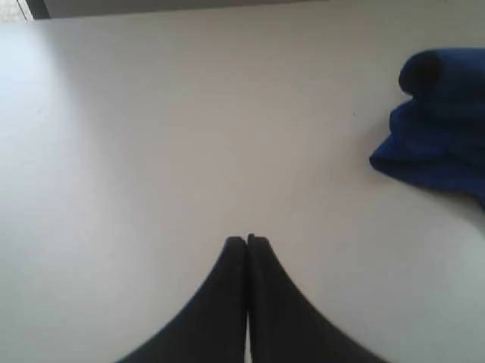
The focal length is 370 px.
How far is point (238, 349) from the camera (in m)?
0.07
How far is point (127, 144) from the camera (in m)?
0.37
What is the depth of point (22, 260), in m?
0.27
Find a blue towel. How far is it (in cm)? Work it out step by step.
Position in the image: (439, 120)
Endpoints: (427, 50), (427, 188)
Size in the image = 188 - 50 = 138 px
True size ≈ 11.3 cm
Distance = focal length * true size / size in the image = 370 * 11.3 / 138 = 30.3 cm
